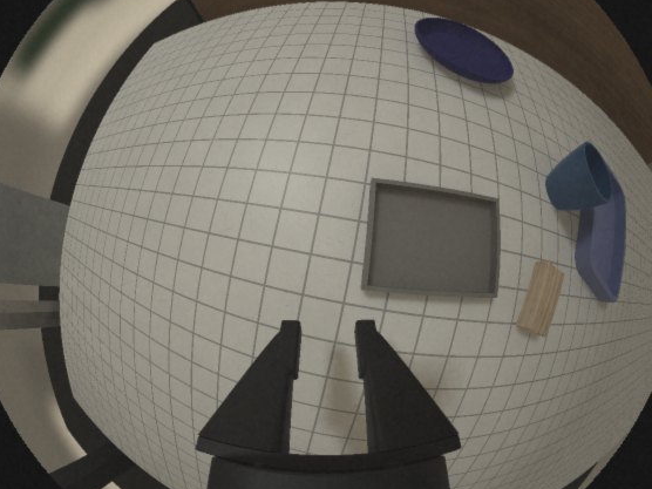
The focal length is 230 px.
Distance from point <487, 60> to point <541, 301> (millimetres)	294
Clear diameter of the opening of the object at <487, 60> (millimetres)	128
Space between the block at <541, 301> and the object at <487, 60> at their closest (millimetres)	190
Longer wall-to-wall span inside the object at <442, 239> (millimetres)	101
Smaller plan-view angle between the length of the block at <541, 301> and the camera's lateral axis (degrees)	64
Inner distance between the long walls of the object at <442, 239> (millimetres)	72
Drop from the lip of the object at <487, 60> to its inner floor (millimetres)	19
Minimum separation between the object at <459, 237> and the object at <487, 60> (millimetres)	139
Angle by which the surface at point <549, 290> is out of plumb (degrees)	90
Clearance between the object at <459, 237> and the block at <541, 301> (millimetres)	43
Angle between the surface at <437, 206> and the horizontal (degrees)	0
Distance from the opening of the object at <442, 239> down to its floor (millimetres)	9
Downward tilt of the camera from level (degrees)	81
